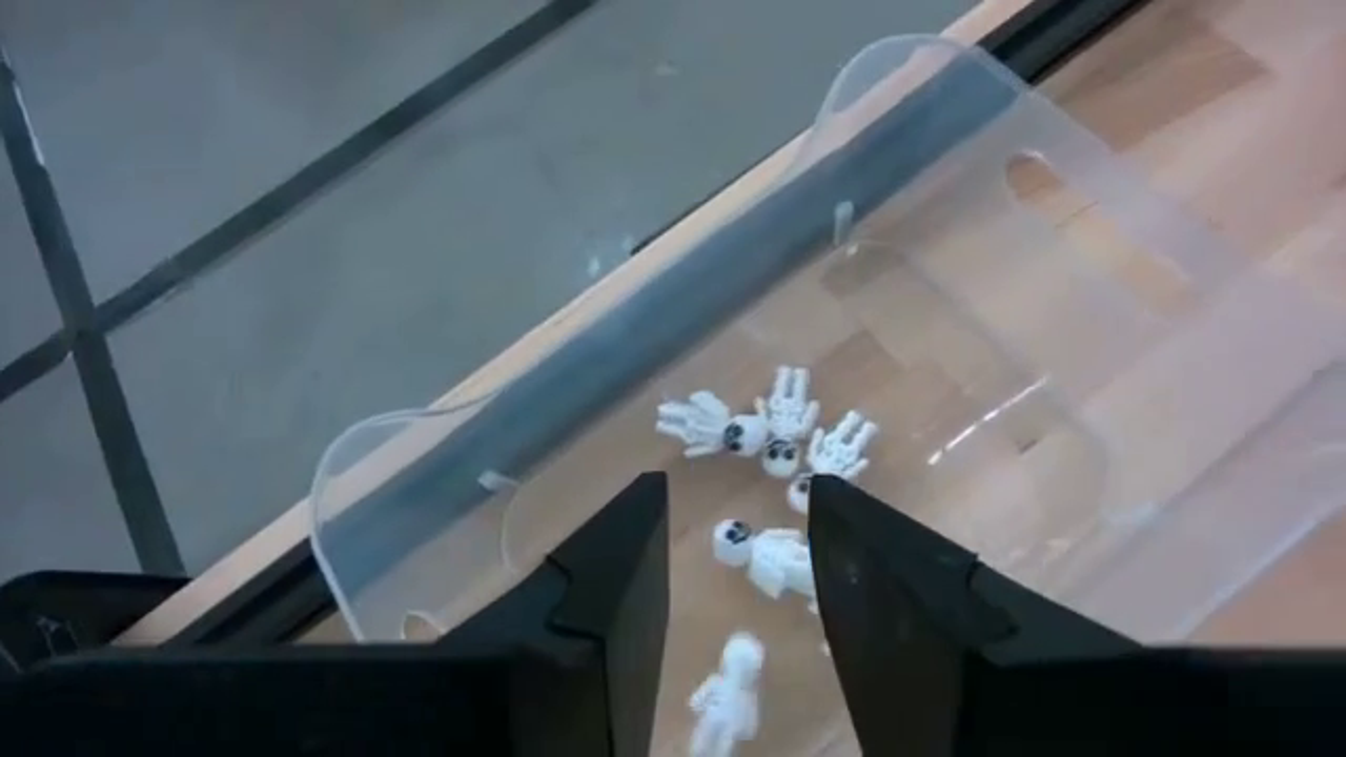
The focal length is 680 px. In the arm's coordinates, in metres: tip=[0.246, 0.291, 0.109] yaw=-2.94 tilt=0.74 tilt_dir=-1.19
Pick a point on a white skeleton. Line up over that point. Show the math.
White skeleton: pixel (722, 703)
Going straight down, the gripper lands at: (772, 572)
Offset right in the picture ≈ -0.018 m
Offset up in the picture ≈ -0.036 m
Picture right, in the arm's axes = (cos(yaw), sin(yaw)) = (cos(-2.94), sin(-2.94)) = (-0.980, -0.200)
Picture up, in the arm's axes = (-sin(yaw), cos(yaw)) = (0.200, -0.980)
Move = offset right × picture right + offset up × picture up = -0.018 × (-0.980, -0.200) + (-0.036) × (0.200, -0.980) = (0.010, 0.039) m
New position = tip + move = (0.246, 0.291) + (0.010, 0.039) = (0.256, 0.330) m
Distance to move = √(0.010² + 0.039²) = 0.040 m
Lined up before moving (within 0.02 m)? 0.040 ≥ 0.02, so no
